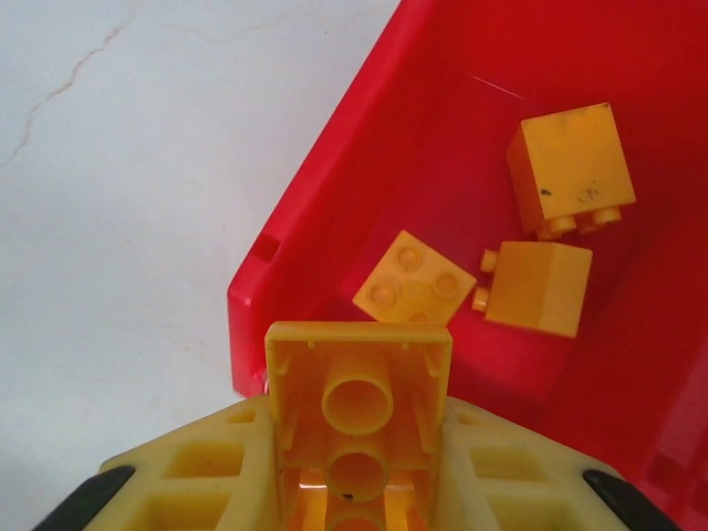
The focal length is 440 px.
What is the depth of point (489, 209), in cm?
19.0
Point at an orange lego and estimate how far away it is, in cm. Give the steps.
Position in the image: (569, 170)
Edge pixels: (556, 114), (584, 233)
Apparent span = √((584 − 556)² + (233 − 114)²) = 122 px
Real span ≈ 4.7 cm
Distance = focal length × real span / apparent span = 440 × 4.7 / 122 = 17.0 cm
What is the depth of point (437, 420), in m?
0.078
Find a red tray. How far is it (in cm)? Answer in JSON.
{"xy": [406, 155], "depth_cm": 18.5}
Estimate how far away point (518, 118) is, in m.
0.194
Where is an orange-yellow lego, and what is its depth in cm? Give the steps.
Position in the image: (537, 292)
Edge pixels: (494, 276), (584, 294)
Apparent span = √((584 − 494)² + (294 − 276)²) = 92 px
Real span ≈ 3.2 cm
Distance = focal length × real span / apparent span = 440 × 3.2 / 92 = 15.3 cm
